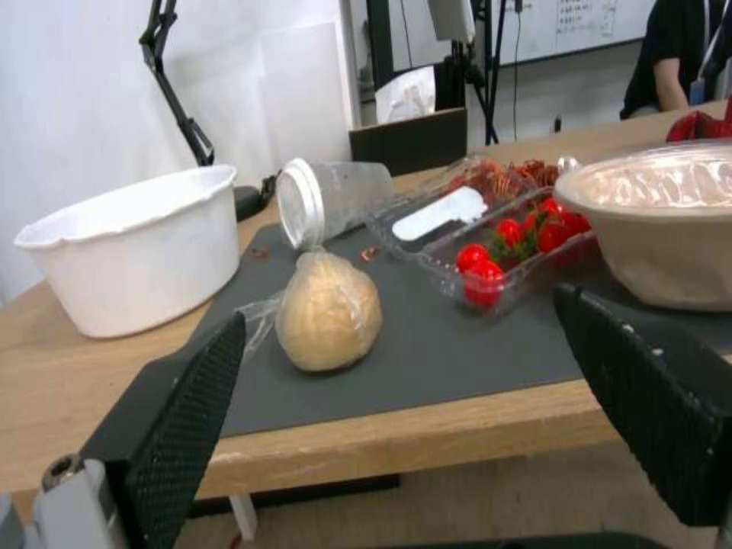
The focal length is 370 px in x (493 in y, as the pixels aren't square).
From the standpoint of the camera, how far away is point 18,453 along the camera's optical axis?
27.6cm

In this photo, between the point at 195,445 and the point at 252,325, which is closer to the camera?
the point at 195,445

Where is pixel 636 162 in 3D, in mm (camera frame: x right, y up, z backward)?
(237, 78, -321)

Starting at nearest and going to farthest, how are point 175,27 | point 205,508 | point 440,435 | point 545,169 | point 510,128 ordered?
point 440,435, point 545,169, point 175,27, point 205,508, point 510,128

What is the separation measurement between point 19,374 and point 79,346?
5.1 centimetres

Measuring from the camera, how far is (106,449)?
0.07 m

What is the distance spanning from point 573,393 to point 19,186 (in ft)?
3.62

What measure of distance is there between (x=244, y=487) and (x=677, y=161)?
1.308ft

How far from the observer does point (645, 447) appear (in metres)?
0.08

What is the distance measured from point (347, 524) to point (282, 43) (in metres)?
0.95

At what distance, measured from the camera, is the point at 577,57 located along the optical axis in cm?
249.6

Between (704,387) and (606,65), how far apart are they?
3.12m

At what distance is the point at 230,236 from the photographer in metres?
0.44

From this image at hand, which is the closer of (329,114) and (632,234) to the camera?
(632,234)

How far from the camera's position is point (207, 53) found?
762 mm

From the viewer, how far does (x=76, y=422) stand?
292 millimetres

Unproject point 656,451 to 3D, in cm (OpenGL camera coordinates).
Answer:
(6.2, -2.7, -7.8)

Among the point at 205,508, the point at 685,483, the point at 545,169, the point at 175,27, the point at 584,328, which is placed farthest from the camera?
the point at 205,508

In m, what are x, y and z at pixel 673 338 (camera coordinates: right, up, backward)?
(0.070, -0.010, -0.083)

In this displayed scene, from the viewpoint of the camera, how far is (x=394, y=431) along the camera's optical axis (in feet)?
0.76

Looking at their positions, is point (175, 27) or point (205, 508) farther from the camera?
point (205, 508)

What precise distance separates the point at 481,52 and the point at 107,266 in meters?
2.36

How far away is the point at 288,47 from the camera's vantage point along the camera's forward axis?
725 millimetres
